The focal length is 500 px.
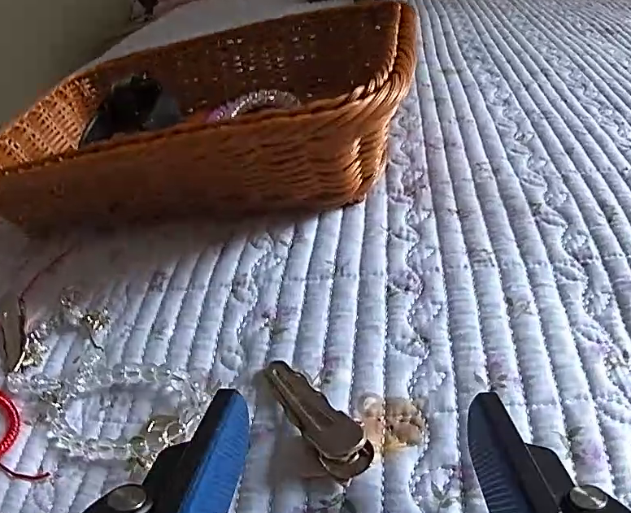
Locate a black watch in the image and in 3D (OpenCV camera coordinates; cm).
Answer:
(130, 106), at (-12.2, -9.8, 30.3)

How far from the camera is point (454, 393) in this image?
0.149m

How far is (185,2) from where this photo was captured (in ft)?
3.642

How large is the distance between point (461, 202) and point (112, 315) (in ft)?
0.559

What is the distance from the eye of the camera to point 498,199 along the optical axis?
0.729 feet

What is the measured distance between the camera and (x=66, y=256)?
26.8 centimetres

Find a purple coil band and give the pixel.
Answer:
(251, 106)

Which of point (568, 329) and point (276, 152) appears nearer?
point (568, 329)

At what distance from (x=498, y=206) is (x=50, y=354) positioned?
218 millimetres

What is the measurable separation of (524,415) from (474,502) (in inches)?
1.27

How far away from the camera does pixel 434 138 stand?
0.914 ft

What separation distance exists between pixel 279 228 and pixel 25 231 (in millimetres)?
187

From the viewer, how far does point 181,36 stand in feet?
2.393

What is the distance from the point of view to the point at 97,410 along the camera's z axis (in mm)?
176

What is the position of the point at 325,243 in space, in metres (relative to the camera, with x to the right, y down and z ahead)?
(0.004, -0.006, 0.222)

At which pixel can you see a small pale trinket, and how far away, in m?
(399,419), 0.146 m

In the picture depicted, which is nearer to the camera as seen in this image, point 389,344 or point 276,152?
point 389,344

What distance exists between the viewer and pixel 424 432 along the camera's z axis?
0.463 feet

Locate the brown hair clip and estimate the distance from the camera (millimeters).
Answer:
(317, 423), 142 millimeters

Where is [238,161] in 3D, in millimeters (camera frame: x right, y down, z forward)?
(-33, -40, 207)

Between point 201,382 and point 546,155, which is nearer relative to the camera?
point 201,382
